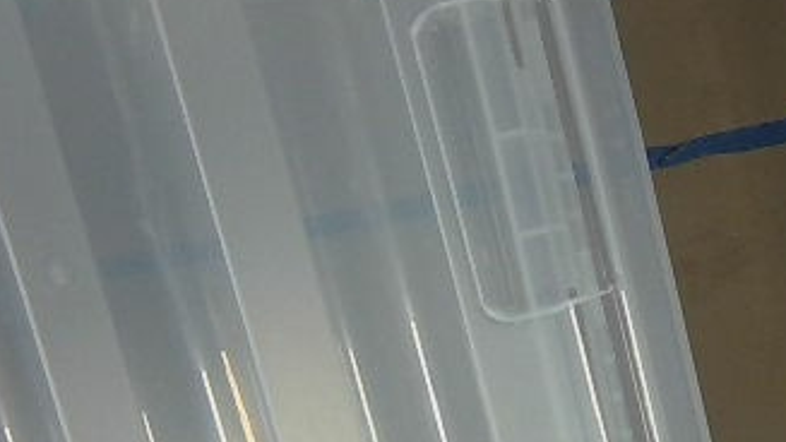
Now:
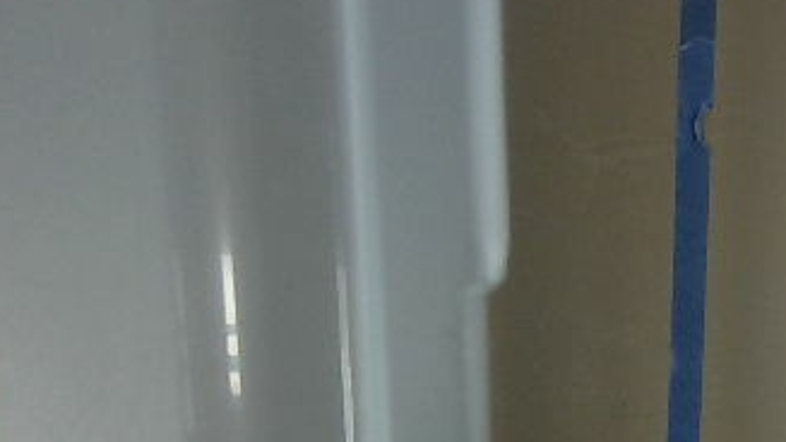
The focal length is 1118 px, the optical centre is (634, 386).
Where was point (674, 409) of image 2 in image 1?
out of view
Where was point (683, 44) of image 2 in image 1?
out of view
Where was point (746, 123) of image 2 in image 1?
out of view
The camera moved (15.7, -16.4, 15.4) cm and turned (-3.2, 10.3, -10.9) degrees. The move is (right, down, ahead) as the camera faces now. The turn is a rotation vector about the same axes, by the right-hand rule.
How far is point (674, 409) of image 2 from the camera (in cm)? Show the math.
Match in image 1: out of view, so can't triangulate
Depth ≈ 33.0 cm
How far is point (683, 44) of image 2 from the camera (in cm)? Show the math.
Match in image 1: out of view, so can't triangulate
Depth ≈ 30.7 cm
